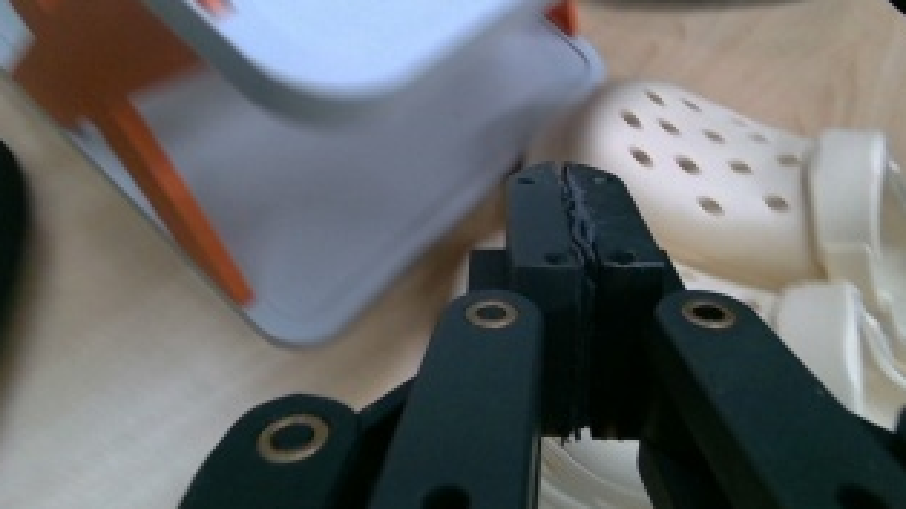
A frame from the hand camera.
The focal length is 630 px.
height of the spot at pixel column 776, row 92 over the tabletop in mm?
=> It's 0mm up.
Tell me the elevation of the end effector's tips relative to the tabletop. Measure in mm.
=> The drop is 172mm.
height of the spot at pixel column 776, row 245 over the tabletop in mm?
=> It's 71mm up.
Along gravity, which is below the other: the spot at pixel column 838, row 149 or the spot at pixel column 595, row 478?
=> The spot at pixel column 595, row 478 is lower.
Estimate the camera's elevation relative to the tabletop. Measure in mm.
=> It's 263mm up.
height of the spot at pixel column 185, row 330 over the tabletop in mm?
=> Its height is 0mm.
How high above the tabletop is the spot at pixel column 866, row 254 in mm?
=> It's 89mm up.
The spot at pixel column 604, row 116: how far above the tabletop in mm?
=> Its height is 62mm.
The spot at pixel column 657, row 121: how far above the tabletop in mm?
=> It's 65mm up.
